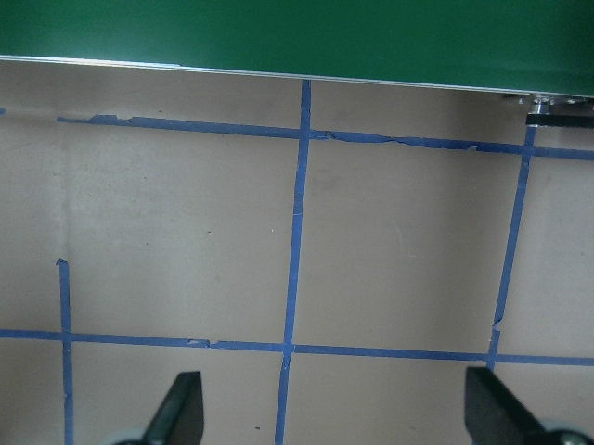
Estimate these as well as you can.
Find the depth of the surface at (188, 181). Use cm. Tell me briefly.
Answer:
About 45.2cm from the camera.
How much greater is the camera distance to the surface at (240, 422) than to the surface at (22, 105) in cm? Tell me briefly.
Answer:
About 7.9cm.
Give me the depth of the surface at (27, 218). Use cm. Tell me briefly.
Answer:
Maybe 45.4cm.
